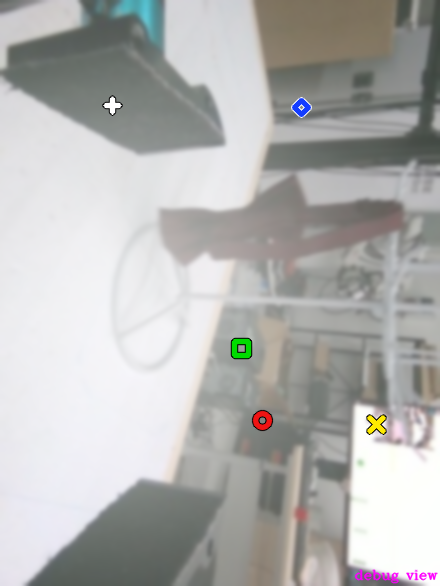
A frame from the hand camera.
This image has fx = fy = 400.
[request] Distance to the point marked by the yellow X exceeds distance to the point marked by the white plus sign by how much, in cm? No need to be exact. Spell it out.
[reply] one hundred fifty-nine centimetres
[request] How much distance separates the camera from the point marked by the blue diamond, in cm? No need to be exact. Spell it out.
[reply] two hundred twenty-one centimetres
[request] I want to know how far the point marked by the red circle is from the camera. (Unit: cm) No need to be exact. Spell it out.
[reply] three hundred centimetres
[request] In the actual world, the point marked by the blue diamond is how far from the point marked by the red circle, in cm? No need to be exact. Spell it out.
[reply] two hundred fifteen centimetres
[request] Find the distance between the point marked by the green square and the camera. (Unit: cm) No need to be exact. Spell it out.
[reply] one hundred seventy-seven centimetres
